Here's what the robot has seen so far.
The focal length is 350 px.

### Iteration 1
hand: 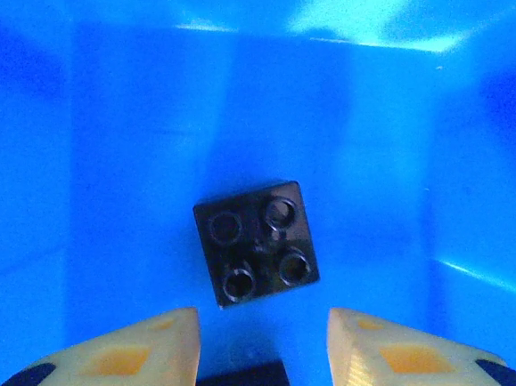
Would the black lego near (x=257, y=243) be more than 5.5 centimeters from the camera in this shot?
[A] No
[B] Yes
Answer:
[B]
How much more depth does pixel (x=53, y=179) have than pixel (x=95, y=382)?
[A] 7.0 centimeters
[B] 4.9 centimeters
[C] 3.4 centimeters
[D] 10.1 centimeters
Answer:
[B]
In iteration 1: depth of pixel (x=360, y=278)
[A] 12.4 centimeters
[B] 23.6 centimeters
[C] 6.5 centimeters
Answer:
[A]

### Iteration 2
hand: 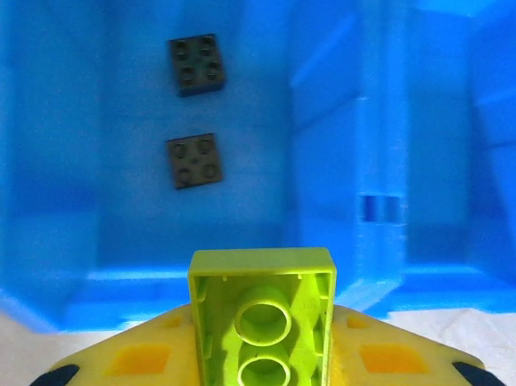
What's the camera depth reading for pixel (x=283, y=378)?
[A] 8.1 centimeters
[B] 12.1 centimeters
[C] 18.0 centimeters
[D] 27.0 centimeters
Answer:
[A]
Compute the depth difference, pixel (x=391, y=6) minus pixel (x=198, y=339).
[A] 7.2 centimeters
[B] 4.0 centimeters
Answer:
[A]

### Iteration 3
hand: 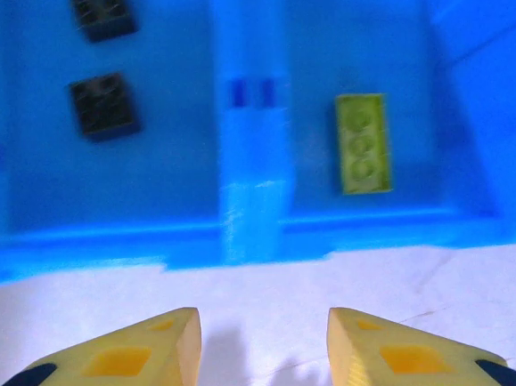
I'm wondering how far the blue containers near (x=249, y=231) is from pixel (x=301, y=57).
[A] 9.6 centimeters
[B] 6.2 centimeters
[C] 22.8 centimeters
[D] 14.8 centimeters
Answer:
[D]

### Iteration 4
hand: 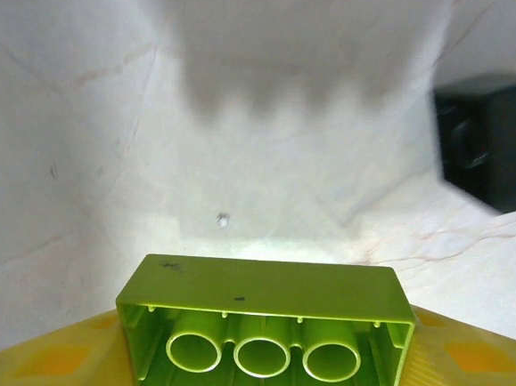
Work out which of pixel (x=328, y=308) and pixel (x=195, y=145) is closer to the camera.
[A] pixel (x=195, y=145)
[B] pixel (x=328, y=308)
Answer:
[B]

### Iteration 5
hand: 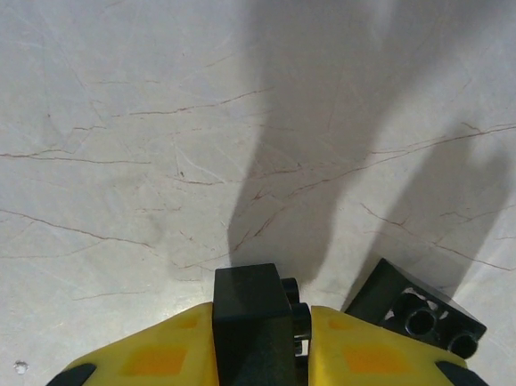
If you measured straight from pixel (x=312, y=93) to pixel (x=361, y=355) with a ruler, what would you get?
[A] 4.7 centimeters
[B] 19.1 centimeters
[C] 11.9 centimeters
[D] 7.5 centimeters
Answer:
[D]
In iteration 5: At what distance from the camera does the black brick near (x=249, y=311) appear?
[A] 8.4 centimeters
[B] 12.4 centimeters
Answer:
[A]

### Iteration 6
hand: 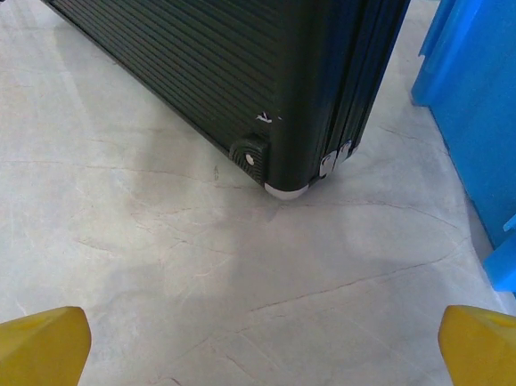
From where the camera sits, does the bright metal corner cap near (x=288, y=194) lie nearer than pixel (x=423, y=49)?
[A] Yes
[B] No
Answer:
[A]
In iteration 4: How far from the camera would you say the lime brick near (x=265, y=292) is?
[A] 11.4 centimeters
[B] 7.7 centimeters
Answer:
[B]
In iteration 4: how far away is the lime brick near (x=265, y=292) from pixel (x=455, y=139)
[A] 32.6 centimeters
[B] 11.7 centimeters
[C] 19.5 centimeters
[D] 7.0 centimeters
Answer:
[D]
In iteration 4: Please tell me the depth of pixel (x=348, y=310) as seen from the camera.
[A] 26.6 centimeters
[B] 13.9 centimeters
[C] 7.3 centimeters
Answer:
[C]
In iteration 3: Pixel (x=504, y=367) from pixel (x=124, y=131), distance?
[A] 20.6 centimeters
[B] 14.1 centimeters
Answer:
[A]
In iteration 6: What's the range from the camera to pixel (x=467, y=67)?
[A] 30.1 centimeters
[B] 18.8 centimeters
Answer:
[B]
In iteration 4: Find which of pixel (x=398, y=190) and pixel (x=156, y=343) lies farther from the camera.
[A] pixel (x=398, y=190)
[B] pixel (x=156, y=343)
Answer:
[A]
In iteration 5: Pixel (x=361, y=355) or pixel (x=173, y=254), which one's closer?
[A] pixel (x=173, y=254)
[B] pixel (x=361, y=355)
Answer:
[B]
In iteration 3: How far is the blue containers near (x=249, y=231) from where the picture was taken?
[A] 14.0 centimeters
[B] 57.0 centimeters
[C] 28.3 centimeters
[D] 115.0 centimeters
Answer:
[A]
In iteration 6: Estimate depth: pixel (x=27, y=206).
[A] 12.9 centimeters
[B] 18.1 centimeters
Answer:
[B]
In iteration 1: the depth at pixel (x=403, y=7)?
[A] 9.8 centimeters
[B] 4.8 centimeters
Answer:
[A]
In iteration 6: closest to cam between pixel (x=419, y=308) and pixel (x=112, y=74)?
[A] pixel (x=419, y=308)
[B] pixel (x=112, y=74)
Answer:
[A]
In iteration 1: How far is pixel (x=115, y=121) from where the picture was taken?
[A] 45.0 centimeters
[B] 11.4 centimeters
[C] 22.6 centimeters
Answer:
[B]
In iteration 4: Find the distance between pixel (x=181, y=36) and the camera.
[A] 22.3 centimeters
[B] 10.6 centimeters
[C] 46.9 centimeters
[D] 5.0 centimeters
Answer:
[B]
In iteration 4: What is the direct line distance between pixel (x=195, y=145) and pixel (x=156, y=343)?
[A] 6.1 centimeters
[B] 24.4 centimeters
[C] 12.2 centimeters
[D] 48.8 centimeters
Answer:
[A]
